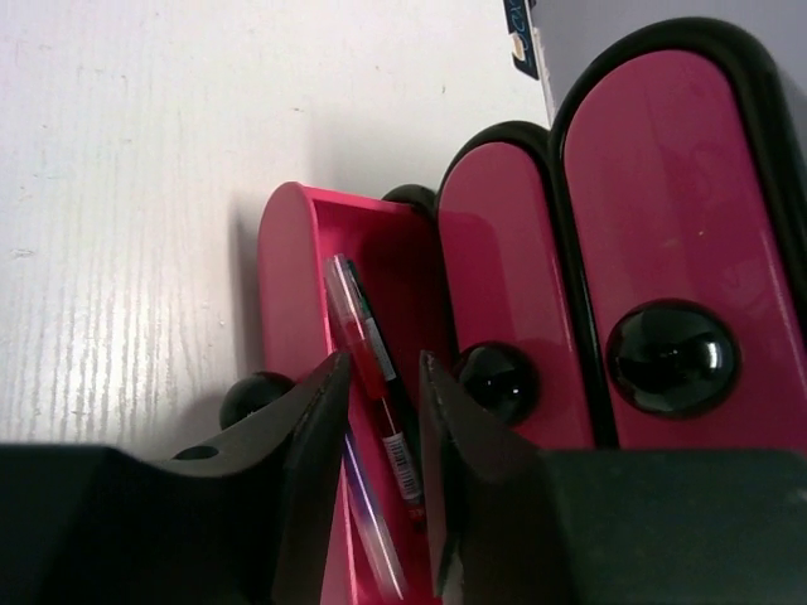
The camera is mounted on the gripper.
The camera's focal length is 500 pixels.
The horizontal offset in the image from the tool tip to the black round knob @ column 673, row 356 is 69 millimetres to the right.
